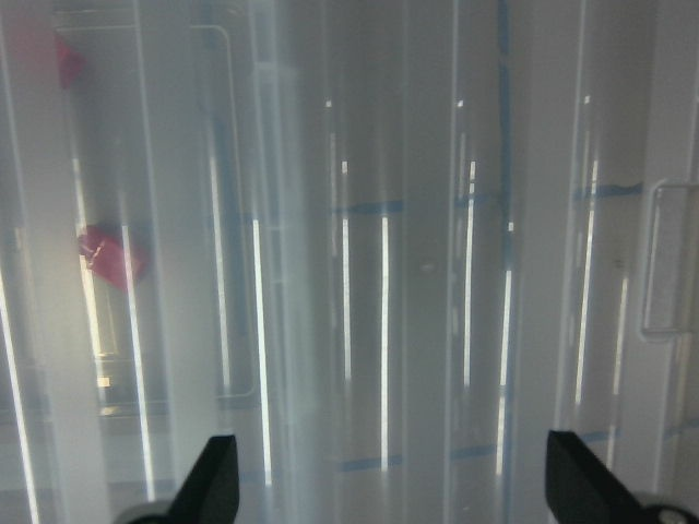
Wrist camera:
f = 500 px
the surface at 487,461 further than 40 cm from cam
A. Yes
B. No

A

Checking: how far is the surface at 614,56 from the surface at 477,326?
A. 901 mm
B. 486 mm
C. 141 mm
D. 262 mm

D

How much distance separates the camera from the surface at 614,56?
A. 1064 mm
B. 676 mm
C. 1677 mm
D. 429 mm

D

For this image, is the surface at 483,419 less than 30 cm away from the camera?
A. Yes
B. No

B

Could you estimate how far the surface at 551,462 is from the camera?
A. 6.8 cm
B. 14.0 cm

B

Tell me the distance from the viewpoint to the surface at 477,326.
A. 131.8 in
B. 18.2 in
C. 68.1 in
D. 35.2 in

B

